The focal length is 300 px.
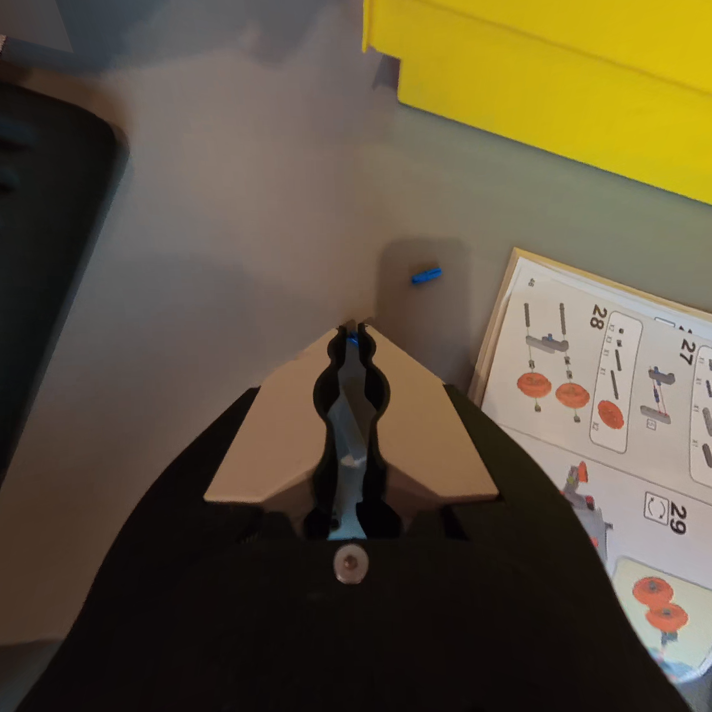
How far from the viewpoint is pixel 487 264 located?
0.160 metres

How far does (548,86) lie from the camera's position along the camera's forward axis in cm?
12.7

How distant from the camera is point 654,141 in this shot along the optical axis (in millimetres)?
137

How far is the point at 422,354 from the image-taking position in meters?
0.157

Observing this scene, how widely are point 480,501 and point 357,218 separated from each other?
0.474ft

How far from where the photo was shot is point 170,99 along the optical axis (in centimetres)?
16.0

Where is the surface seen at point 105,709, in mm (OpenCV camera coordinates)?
(-31, 44, 37)

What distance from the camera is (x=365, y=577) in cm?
4.9

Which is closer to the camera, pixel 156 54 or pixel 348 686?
pixel 348 686

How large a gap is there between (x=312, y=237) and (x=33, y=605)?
22.8 cm

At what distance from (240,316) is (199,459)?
0.097 m

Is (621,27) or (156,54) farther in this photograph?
(156,54)

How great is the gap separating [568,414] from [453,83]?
166mm

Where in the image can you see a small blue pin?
(352, 339)

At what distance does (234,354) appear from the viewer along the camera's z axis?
6.09 inches

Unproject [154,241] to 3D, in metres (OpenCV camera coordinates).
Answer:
(-0.105, -0.060, 0.156)

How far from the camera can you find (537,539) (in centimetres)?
5.7

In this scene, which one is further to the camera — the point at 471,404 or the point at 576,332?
the point at 576,332
